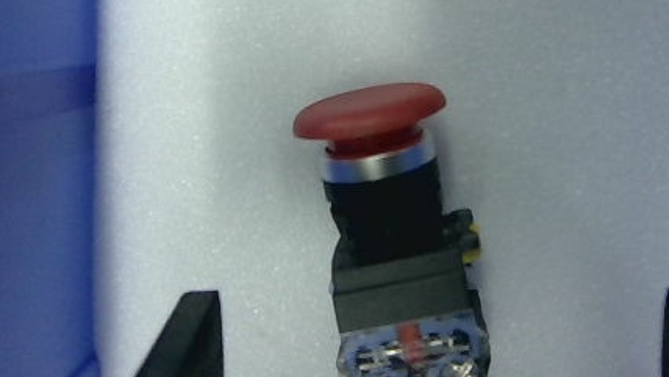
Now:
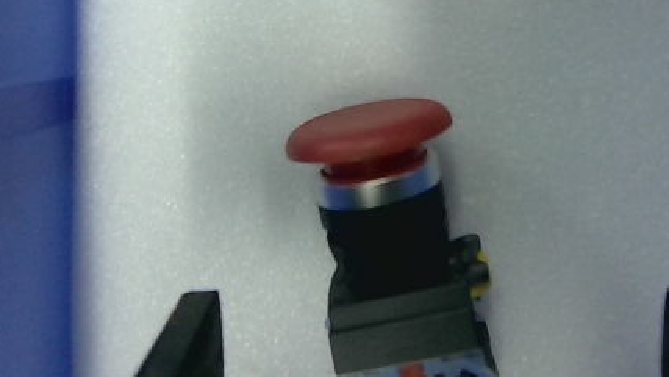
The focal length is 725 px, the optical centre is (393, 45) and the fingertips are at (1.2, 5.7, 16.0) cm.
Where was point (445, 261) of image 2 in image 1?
[439, 232]
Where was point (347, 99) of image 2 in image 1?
[349, 84]
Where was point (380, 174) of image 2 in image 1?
[380, 150]
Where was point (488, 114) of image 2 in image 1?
[480, 98]
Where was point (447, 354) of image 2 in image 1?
[441, 314]
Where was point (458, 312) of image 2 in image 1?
[451, 276]
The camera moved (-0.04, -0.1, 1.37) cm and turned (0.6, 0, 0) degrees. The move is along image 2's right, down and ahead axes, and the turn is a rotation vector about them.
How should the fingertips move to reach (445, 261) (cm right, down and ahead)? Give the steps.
Match in image 1: (439, 232)
Lens distortion: small
With the camera's turn undone = (439, 232) rotated by (-0.6, 0, 0) degrees = (439, 240)
Shift in y = 240 - 261 = -21 px
Pixels from centre = 240 - 45 = 195 px
Depth = (focal length · move down - pixels from centre · move ahead) / shift = (725 · (-0.1) - 195 · 1.37) / (-21) = (-72.5 - 267.15) / (-21) = -339.65 / (-21) = 16.2 cm
Right of the camera = (x - centre x) · depth / focal length = (445 - 393) · 16.2 / 725 = 1.2 cm
Down from the camera = (y - centre y) · depth / focal length = (261 - 45) · 16.2 / 725 = 4.8 cm
Offset = (right, down, depth) - fingertips = (1.2, 4.8, 16.2) - (1.2, 5.7, 16.0) = (0.0, -0.9, 0.2) cm
Between the fingers? yes
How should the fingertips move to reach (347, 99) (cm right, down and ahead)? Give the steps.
Match in image 1: (349, 84)
Lens distortion: small
With the camera's turn undone = (349, 84) rotated by (-0.6, 0, 0) degrees = (349, 92)
Shift in y = 92 - 99 = -7 px, too small to triangulate
Depth ≈ 18.6 cm
Right of the camera = (x - centre x) · depth / focal length = (347 - 393) · 18.6 / 725 = -1.2 cm
Down from the camera = (y - centre y) · depth / focal length = (99 - 45) · 18.6 / 725 = 1.4 cm
Offset = (right, down, depth) - fingertips = (-1.2, 1.4, 18.6) - (1.2, 5.7, 16.0) = (-2.4, -4.3, 2.6) cm
Between the fingers? no
